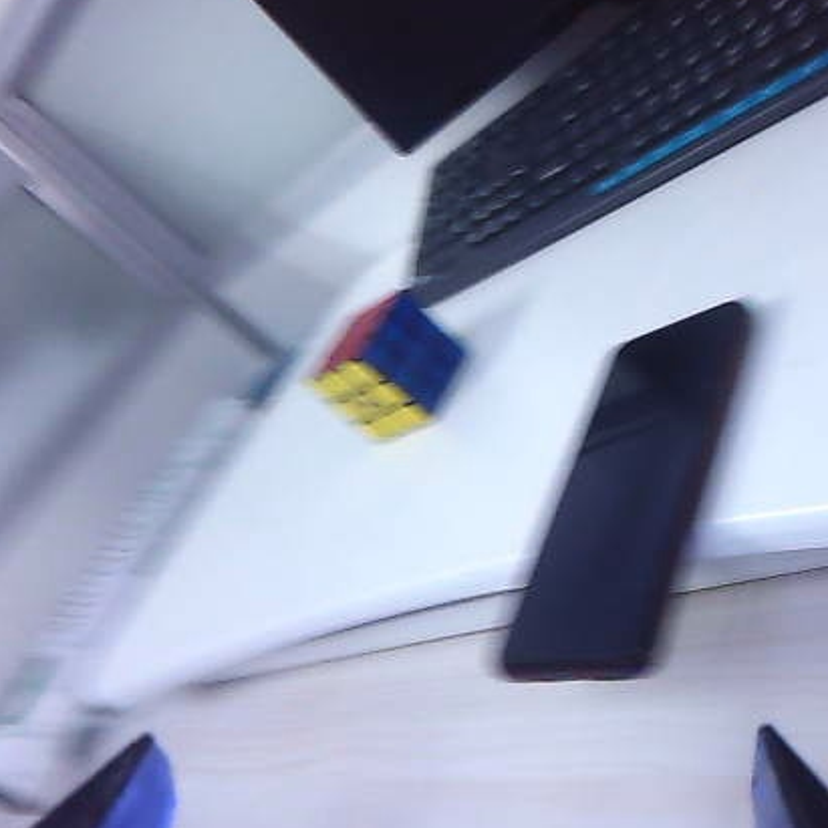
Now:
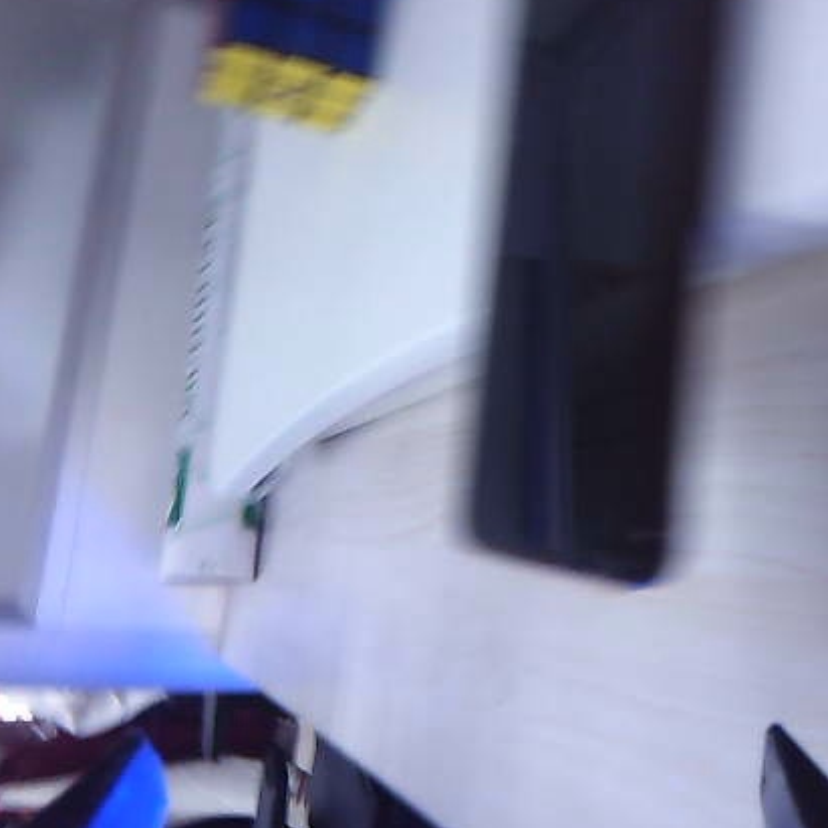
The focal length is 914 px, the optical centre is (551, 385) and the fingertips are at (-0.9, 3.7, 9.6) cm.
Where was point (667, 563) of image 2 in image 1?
[650, 666]
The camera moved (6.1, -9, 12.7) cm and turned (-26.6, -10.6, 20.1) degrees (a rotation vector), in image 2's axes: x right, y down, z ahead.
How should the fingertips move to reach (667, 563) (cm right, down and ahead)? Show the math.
Same point in image 1: (650, 666)
Lens distortion: small
Corrected for the turn = (650, 666) rotated by (26.6, 10.6, -20.1) degrees = (840, 159)
Shift in y = 159 - 563 = -404 px
Pixels from centre = 159 - 385 = -226 px
Depth = (focal length * move down - pixels from centre * move ahead) / shift = (914 * (-9) - (-226) * 12.7) / (-404) = (-8226 - (-2870.2)) / (-404) = -5355.8 / (-404) = 13.3 cm
Right of the camera = (x - centre x) * depth / focal length = (667 - 551) * 13.3 / 914 = 1.7 cm
Down from the camera = (y - centre y) * depth / focal length = (563 - 385) * 13.3 / 914 = 2.6 cm
Offset = (right, down, depth) - fingertips = (1.7, 2.6, 13.3) - (-0.9, 3.7, 9.6) = (2.6, -1.1, 3.7) cm
Between the fingers? no
